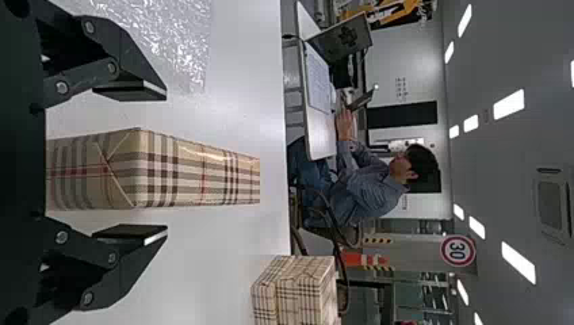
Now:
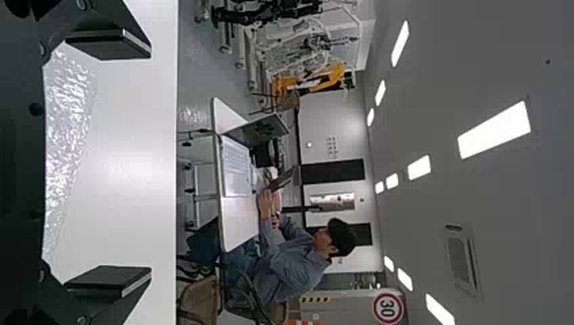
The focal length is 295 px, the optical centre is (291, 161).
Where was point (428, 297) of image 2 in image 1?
[503, 244]
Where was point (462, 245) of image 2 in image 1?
[558, 190]
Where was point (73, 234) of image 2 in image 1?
[216, 52]
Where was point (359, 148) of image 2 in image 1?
[432, 89]
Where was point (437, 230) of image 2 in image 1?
[525, 175]
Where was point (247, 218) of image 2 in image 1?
[327, 134]
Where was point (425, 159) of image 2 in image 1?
[519, 94]
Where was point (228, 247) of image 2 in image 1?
[313, 155]
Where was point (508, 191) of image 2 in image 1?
out of view
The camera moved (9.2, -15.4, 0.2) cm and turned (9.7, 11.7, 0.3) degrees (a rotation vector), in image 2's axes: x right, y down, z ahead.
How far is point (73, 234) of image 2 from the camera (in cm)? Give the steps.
Same point in image 1: (216, 52)
Lens distortion: small
Corrected for the turn = (216, 52) rotated by (-9.7, -11.7, -0.3) degrees = (152, 101)
Disparity in y = 101 - 234 = -133 px
Pixels from centre = 101 - 161 = -60 px
Depth = (focal length * move down - pixels from centre * move ahead) / disparity = (295 * (-15.4) - (-60) * 0.2) / (-133) = (-4543 - (-12)) / (-133) = -4531 / (-133) = 34.1 cm
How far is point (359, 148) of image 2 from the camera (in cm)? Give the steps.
Same point in image 1: (432, 89)
Lens distortion: small
Corrected for the turn = (432, 89) rotated by (-9.7, -11.7, -0.3) degrees = (361, 143)
Disparity in y = 143 - 148 = -5 px, too small to triangulate
Depth ~ 738.1 cm
